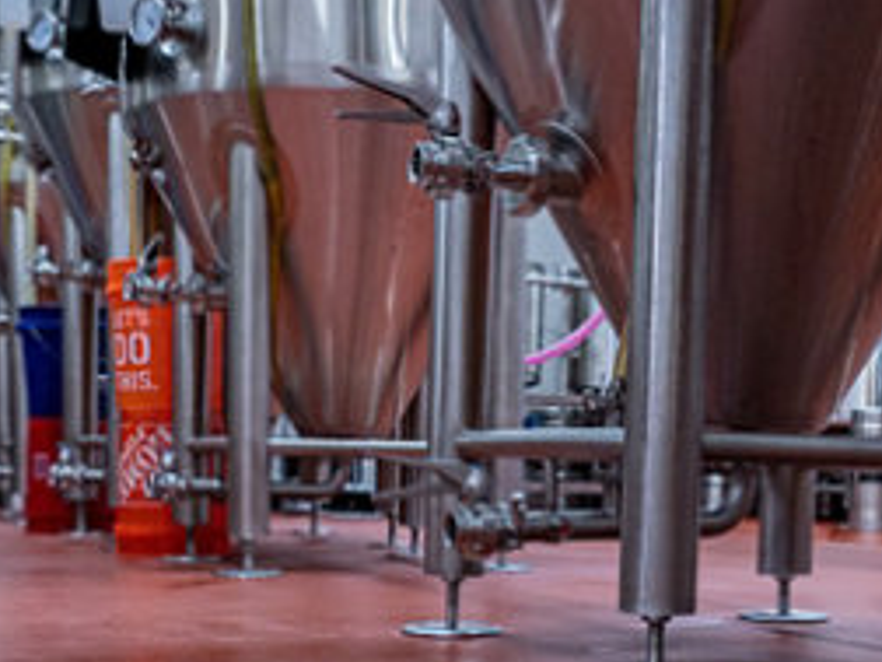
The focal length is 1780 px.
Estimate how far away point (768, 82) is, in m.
1.74
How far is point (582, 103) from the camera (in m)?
1.87
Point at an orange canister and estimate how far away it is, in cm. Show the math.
Location: (141, 418)
Opposite edges: (134, 264), (145, 558)
Size in the image = √((145 - 134)² + (558 - 264)²) = 294 px
True size ≈ 52.1 cm
Depth = focal length × true size / size in the image = 1780 × 52.1 / 294 = 315.4 cm
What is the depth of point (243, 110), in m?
2.80
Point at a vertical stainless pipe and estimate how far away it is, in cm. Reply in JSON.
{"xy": [670, 243], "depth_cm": 164.7}
